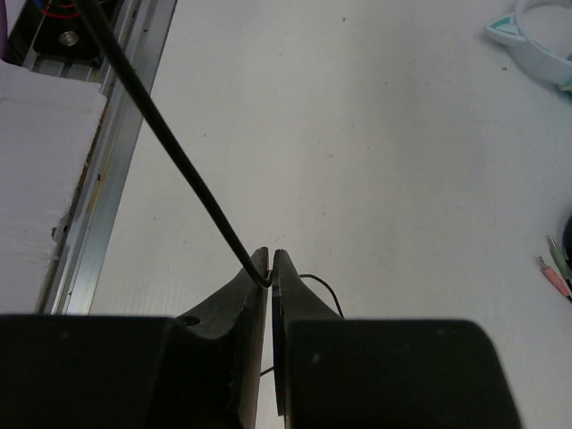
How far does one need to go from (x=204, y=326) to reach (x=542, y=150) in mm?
483

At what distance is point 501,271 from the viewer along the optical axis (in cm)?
36.0

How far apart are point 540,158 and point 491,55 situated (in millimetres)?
152

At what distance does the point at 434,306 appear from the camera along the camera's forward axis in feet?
1.118

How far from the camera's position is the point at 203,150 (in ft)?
1.196

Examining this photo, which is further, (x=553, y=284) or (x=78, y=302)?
(x=553, y=284)

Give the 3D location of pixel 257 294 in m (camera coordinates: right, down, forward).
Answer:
(-0.008, 0.021, 0.099)

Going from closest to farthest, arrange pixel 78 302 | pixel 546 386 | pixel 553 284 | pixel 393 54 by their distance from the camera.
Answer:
pixel 78 302
pixel 546 386
pixel 553 284
pixel 393 54

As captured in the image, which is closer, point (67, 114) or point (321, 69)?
point (67, 114)

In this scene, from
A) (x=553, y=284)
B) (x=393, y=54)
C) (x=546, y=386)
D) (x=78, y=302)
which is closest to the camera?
(x=78, y=302)

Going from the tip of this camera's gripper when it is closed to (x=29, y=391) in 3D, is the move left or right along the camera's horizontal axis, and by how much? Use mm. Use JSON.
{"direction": "left", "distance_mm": 16}

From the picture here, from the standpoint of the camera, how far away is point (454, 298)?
34.5cm

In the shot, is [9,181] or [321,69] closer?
[9,181]

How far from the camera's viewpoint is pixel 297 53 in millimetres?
419

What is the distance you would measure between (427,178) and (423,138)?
0.051 metres

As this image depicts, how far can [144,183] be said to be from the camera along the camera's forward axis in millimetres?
346

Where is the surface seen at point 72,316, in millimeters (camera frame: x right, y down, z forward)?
(-21, 10, 35)

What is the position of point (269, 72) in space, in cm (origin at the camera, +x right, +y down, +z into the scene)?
(-2.0, -17.1, 40.5)

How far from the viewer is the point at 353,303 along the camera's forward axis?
1.092 ft

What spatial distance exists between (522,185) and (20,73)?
0.565 m

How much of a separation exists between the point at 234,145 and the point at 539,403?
0.386 meters

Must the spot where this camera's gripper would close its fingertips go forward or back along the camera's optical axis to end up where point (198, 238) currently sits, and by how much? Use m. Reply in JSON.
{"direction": "forward", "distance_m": 0.186}

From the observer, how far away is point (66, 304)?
0.306 metres

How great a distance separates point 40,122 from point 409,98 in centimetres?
40.5

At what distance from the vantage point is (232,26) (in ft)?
1.379

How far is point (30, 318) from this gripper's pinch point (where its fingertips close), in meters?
0.117

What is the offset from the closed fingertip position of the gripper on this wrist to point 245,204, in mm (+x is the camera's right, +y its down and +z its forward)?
(-35, -32, 202)
